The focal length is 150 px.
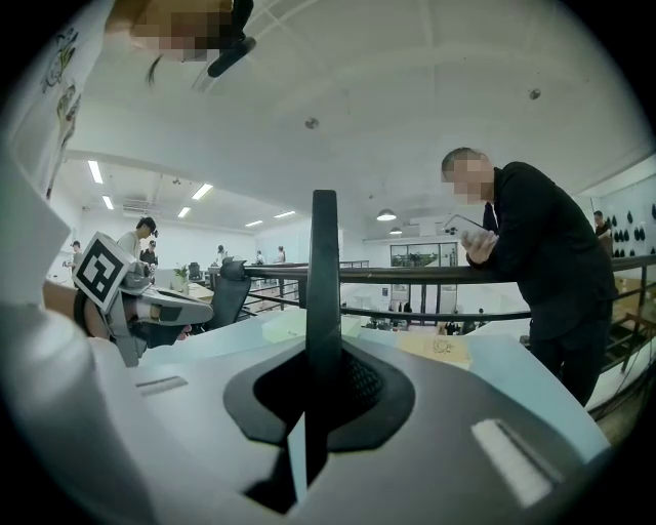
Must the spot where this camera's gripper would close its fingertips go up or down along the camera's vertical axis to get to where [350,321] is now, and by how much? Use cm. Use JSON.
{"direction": "down", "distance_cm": 18.9}

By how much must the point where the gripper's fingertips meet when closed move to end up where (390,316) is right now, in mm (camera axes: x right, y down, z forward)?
(322, 227, 605)

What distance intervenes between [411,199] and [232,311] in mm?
5582

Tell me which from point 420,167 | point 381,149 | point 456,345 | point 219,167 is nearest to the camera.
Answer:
point 456,345

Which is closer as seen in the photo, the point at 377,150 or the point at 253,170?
the point at 253,170

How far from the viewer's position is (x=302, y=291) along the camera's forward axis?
97.2cm

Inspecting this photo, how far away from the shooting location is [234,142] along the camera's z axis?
1.625m

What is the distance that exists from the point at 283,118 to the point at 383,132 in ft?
6.373

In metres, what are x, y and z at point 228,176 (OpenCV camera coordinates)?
(-1.372, -1.159, 1.789)

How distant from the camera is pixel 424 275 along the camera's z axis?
2.007 feet

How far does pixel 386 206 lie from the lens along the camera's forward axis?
5.061m

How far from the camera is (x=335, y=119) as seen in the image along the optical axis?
2.138 m

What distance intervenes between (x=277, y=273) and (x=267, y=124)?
227.1cm

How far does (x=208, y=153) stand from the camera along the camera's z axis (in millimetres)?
1445

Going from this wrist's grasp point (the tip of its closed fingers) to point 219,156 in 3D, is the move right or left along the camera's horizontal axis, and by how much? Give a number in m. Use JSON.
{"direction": "left", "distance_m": 1.406}

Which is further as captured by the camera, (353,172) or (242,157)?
(353,172)

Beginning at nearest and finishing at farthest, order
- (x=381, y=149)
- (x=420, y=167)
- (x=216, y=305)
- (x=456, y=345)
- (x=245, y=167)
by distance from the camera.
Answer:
(x=456, y=345) → (x=216, y=305) → (x=245, y=167) → (x=381, y=149) → (x=420, y=167)

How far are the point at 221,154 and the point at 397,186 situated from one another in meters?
4.290

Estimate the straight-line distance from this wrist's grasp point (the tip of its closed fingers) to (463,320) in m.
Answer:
0.796

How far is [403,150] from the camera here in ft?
9.245

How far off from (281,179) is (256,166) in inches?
20.81

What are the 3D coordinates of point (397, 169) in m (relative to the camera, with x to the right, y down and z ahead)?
(1.796, -2.301, 3.412)

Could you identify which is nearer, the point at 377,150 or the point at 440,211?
the point at 377,150

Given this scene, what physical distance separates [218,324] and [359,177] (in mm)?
4209

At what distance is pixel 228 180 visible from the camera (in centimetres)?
181.4

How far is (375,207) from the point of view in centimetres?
519.6

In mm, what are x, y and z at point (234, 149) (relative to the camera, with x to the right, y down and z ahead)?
(-1278, -1535, 1679)
